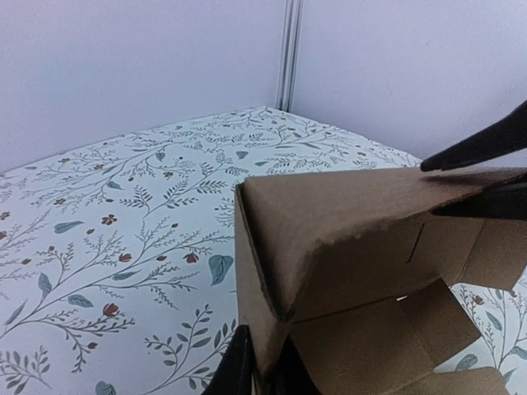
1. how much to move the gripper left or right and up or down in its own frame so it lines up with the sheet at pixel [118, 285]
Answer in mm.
Left: 107 mm and down: 53 mm
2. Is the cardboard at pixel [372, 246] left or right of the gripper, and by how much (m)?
Right: 0.060 m
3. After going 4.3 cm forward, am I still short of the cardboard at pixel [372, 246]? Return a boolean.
True
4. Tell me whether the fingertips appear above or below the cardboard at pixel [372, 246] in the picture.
Below
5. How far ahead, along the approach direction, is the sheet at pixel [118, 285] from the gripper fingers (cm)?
Approx. 7.4 cm
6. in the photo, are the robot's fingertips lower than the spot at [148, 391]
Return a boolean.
False
